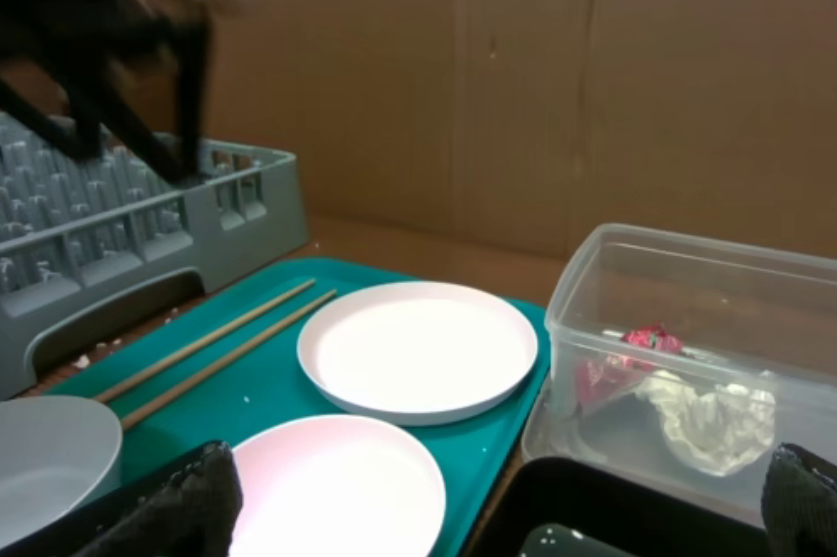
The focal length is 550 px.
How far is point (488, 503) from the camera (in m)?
0.315
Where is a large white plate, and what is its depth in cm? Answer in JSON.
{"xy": [419, 347], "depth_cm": 44.7}
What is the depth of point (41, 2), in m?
0.201
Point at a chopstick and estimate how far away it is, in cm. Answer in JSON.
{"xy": [166, 398], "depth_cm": 37.7}
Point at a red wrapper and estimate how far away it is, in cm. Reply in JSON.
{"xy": [607, 376], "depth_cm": 30.3}
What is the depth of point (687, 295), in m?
0.447
